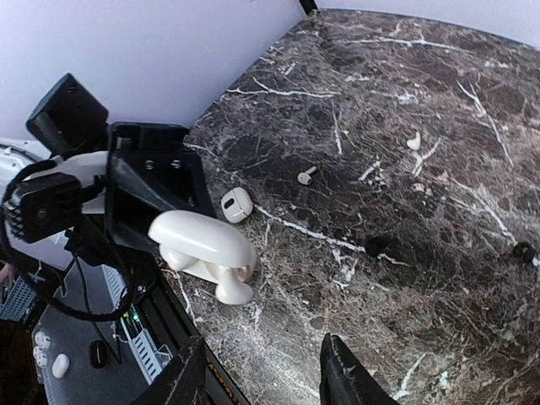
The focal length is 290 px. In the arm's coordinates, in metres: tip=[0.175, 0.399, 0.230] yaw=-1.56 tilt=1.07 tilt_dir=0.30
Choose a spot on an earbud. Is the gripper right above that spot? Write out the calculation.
Earbud: at (305, 179)
Where the gripper would land: (362, 352)
Gap right in the image ~ -0.047 m
Gap up in the image ~ 0.232 m
Image right, in the arm's axes = (cos(yaw), sin(yaw)) = (cos(-1.56), sin(-1.56)) = (0.011, -1.000)
Image up, in the arm's axes = (-sin(yaw), cos(yaw)) = (1.000, 0.011)
Move = gap right * image right + gap up * image up = -0.047 * (0.011, -1.000) + 0.232 * (1.000, 0.011) = (0.231, 0.050) m
Goal = tip + move = (0.175, 0.399) + (0.231, 0.050) = (0.406, 0.449) m
Distance to move = sqrt(0.231**2 + 0.050**2) = 0.236 m
Lined up (within 0.02 m)? 0.236 >= 0.02, so no
